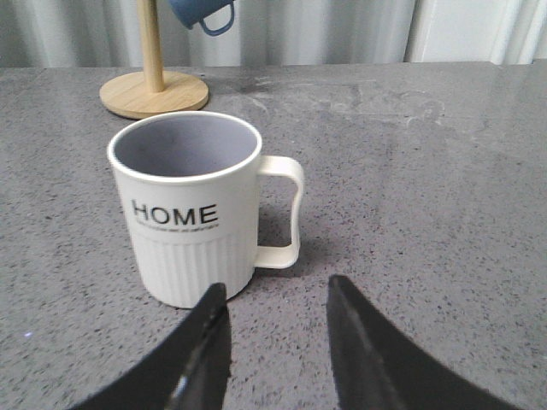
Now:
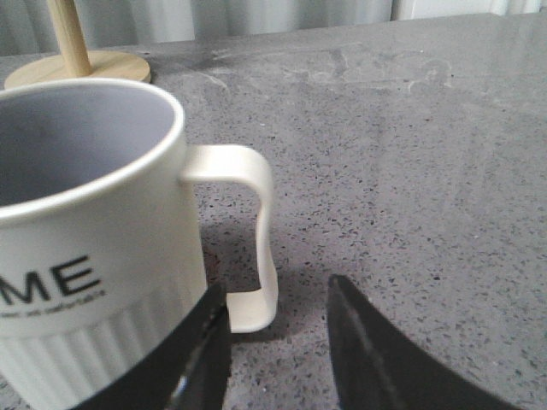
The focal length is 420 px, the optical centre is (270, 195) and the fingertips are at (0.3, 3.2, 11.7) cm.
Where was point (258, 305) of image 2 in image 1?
[286, 254]
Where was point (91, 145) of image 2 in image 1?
[202, 149]
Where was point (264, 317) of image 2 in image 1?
[289, 261]
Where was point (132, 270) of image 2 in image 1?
[227, 219]
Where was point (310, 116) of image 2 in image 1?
[329, 138]
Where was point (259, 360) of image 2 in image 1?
[284, 286]
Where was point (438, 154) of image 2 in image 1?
[419, 174]
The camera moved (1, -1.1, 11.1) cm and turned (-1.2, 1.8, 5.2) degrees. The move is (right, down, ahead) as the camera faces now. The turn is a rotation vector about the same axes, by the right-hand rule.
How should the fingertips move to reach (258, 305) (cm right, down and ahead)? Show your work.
Match in image 1: (286, 254)
Lens distortion: small
Without the rotation = (286, 254) rotated by (1.2, -1.8, -5.2) degrees = (278, 244)
Disparity in y = 244 − 305 = -61 px
Pixels from centre = 244 − 195 = 49 px
Depth = (focal length × move down − pixels from centre × move ahead) / disparity = (420 × (-1.1) − 49 × 11.1) / (-61) = (-462 − 543.9) / (-61) = -1005.9 / (-61) = 16.5 cm
Right of the camera = (x − centre x) × depth / focal length = (258 − 270) × 16.5 / 420 = -0.5 cm
Down from the camera = (y − centre y) × depth / focal length = (305 − 195) × 16.5 / 420 = 4.3 cm
From the fingertips = (right, down, depth) − fingertips = (-0.5, 4.3, 16.5) − (0.3, 3.2, 11.7) = (-0.8, 1.1, 4.8) cm
Is that point where the fingertips would close? no
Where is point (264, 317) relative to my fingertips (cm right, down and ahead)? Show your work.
Match in image 1: (289, 261)
Lens distortion: small
Without the rotation = (289, 261) rotated by (1.2, -1.8, -5.2) degrees = (281, 251)
Disparity in y = 251 − 317 = -66 px
Pixels from centre = 251 − 195 = 56 px
Depth = (focal length × move down − pixels from centre × move ahead) / disparity = (420 × (-1.1) − 56 × 11.1) / (-66) = (-462 − 621.6) / (-66) = -1083.6 / (-66) = 16.4 cm
Right of the camera = (x − centre x) × depth / focal length = (264 − 270) × 16.4 / 420 = -0.2 cm
Down from the camera = (y − centre y) × depth / focal length = (317 − 195) × 16.4 / 420 = 4.8 cm
From the fingertips = (right, down, depth) − fingertips = (-0.2, 4.8, 16.4) − (0.3, 3.2, 11.7) = (-0.5, 1.6, 4.7) cm
Is that point where the fingertips would close? no
